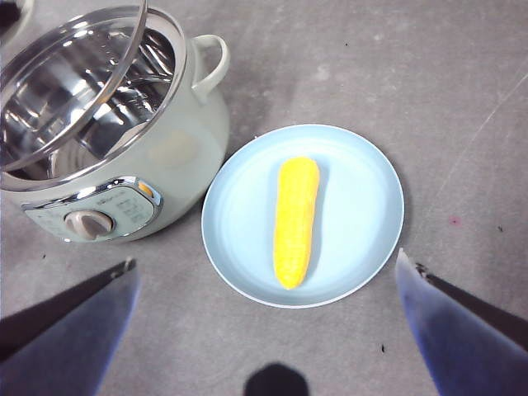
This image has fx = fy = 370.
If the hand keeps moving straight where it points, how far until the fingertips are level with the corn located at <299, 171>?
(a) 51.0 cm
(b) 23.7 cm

(b)

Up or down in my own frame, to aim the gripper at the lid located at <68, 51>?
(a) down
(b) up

(b)

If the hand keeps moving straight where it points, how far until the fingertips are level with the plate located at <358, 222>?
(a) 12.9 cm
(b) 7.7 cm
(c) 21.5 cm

(c)

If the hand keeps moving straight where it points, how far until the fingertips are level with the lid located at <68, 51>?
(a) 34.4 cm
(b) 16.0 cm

(a)

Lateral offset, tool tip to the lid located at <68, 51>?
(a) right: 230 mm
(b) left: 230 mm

(b)

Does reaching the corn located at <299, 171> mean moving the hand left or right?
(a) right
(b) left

(a)

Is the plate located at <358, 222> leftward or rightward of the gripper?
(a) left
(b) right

(b)

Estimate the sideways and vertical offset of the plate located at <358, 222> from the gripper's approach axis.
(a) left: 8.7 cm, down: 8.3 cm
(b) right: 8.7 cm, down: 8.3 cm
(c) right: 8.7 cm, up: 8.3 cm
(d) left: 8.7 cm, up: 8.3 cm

(b)

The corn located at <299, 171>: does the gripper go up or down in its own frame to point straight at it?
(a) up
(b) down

(b)

